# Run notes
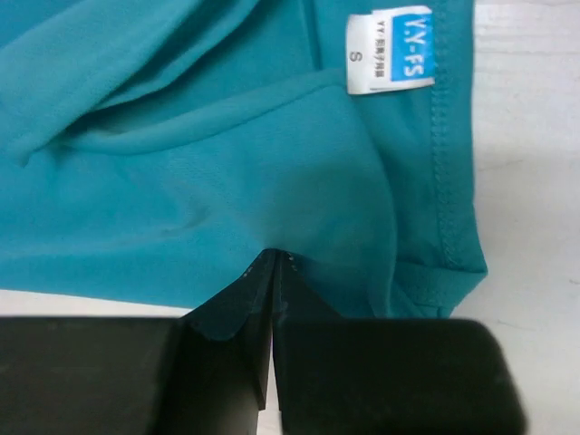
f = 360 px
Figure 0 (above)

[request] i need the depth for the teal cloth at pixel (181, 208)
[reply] 15.5 centimeters.
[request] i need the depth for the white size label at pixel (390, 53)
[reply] 11.6 centimeters.
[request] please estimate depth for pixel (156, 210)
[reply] 16.0 centimeters.
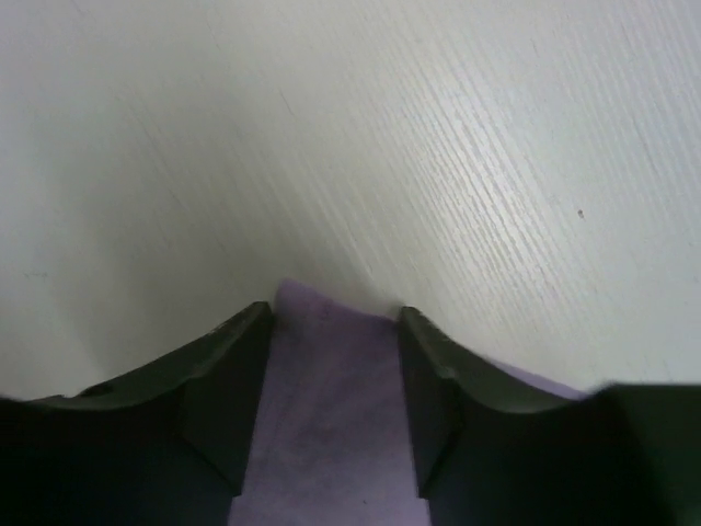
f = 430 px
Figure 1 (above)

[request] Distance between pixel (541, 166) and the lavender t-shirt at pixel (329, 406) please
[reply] 11.1 centimeters.
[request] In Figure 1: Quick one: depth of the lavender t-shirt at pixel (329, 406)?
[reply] 15.6 centimeters.
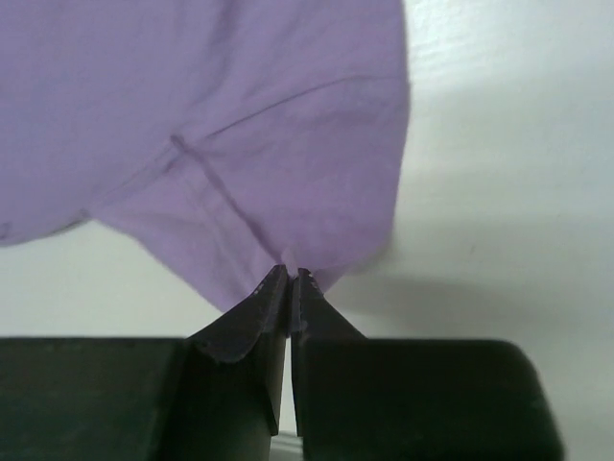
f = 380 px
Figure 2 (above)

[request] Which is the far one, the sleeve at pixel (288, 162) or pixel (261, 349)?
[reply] The sleeve at pixel (288, 162).
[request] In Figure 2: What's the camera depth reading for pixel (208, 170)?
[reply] 24.3 centimeters.
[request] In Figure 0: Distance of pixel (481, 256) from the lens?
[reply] 12.4 centimeters.
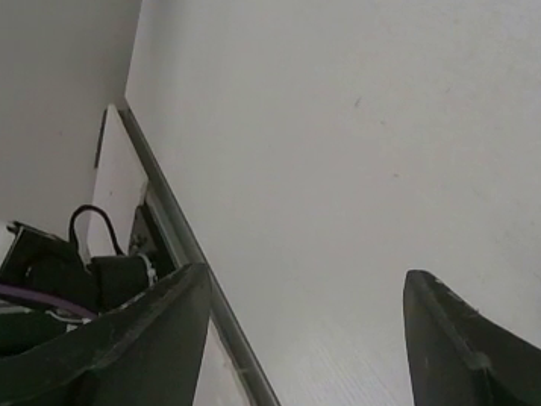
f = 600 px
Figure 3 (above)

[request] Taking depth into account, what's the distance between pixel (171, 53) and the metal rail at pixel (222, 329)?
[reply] 28.9 centimeters.
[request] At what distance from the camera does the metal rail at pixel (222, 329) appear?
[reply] 48.3 centimeters.
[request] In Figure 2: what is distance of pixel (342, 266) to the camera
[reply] 22.5 centimeters.
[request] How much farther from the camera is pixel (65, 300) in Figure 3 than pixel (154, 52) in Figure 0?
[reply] 41.6 centimeters.
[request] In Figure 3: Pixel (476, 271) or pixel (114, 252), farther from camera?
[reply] Pixel (114, 252).
